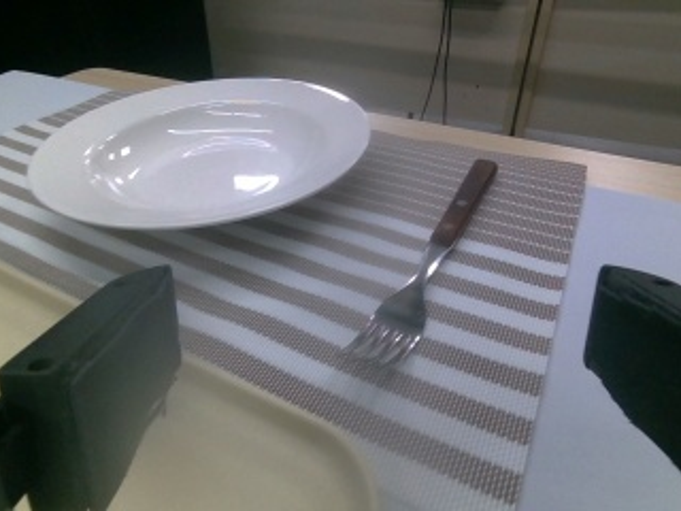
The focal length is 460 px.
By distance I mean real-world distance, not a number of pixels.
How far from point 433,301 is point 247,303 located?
9.0 cm

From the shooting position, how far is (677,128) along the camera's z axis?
3.987 ft

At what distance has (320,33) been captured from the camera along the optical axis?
4.586 feet

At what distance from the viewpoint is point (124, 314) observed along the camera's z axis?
0.236 feet

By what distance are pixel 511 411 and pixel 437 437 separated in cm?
3.1

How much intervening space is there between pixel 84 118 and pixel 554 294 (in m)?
0.325

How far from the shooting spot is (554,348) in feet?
0.652

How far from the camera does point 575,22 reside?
1186 mm

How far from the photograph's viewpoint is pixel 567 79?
1.263 m

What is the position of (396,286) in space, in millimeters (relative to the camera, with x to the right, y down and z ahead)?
(28, 15, 231)

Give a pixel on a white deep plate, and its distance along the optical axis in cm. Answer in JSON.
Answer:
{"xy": [201, 150], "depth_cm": 34.3}

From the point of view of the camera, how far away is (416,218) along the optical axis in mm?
278

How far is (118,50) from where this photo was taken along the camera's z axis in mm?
1026

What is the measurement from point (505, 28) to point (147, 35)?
92.8cm

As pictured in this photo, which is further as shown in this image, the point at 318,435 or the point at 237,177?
the point at 237,177

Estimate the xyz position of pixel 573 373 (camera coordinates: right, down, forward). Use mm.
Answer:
(95, 48, 188)

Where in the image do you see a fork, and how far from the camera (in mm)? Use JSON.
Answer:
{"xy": [433, 256], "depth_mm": 247}

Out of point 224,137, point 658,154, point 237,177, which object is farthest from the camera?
point 658,154

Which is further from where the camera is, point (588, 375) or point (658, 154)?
point (658, 154)
